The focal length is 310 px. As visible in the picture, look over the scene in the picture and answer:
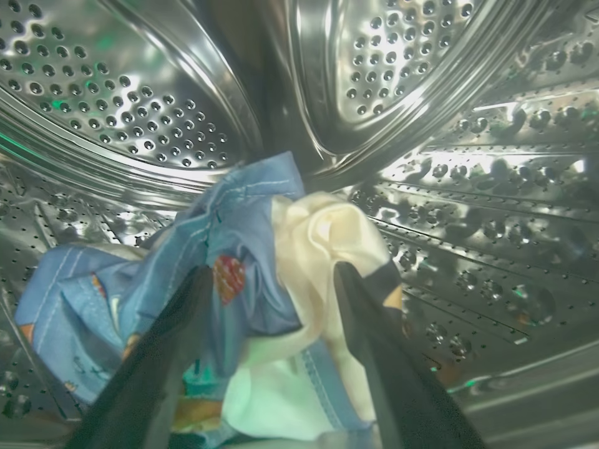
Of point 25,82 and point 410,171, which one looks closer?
point 25,82

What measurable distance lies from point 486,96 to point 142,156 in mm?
333

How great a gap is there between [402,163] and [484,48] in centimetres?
12.0

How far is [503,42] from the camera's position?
10.10 inches

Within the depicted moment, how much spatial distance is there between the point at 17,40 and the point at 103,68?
2.46 inches

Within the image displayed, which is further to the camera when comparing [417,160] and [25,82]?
[417,160]

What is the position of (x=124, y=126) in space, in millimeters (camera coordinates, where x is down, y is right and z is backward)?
(-94, -168, -280)

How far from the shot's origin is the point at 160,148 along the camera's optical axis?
0.301 m

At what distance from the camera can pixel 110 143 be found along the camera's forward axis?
28.3 cm

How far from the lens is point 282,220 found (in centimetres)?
11.9

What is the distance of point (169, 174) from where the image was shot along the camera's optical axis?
0.313 meters

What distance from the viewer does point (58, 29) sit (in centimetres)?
21.7

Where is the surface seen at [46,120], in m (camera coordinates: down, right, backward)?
(-0.093, -0.225, -0.251)

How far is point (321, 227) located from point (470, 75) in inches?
10.25

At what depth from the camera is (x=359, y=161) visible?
340mm

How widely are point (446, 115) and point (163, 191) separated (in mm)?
295

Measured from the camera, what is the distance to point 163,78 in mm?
266

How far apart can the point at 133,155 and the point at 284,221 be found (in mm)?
249

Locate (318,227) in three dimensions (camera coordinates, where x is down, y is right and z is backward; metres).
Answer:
(0.002, 0.007, -0.115)

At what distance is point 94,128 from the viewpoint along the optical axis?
27.1 centimetres
